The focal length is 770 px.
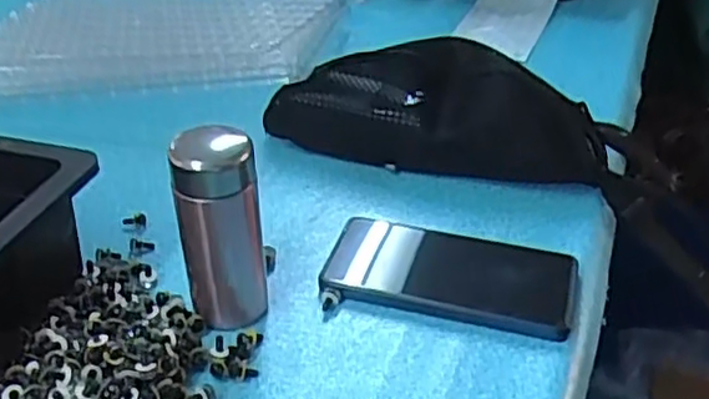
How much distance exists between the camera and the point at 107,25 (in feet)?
2.445

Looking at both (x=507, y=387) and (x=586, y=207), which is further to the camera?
(x=586, y=207)

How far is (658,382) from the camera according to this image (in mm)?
1515

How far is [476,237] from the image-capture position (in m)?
0.570

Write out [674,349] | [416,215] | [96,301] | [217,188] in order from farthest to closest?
1. [674,349]
2. [416,215]
3. [96,301]
4. [217,188]

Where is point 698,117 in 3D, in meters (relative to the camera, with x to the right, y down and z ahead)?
(0.636, -0.151, 1.429)

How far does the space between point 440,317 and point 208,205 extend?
171 mm

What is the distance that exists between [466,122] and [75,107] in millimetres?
341

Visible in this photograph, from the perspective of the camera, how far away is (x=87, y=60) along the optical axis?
2.214 feet

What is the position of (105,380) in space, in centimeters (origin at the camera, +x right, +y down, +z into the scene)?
(-13.8, 10.0, 42.1)

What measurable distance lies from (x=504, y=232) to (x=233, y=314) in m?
0.214

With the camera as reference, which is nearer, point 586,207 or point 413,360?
point 413,360

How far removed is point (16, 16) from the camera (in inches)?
31.40

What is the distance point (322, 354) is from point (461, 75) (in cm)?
28.4

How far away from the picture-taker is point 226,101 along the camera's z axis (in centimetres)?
66.3

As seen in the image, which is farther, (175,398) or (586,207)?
(586,207)

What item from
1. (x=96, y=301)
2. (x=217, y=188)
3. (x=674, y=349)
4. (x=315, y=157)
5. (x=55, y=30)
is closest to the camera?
(x=217, y=188)

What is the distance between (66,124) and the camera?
0.679 meters

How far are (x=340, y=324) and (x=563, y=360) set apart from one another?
143mm

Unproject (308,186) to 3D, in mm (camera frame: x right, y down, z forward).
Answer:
(-38, -11, 632)

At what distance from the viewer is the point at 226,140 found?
1.486 ft

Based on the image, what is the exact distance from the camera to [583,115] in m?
0.631

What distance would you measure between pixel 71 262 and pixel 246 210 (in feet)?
0.471
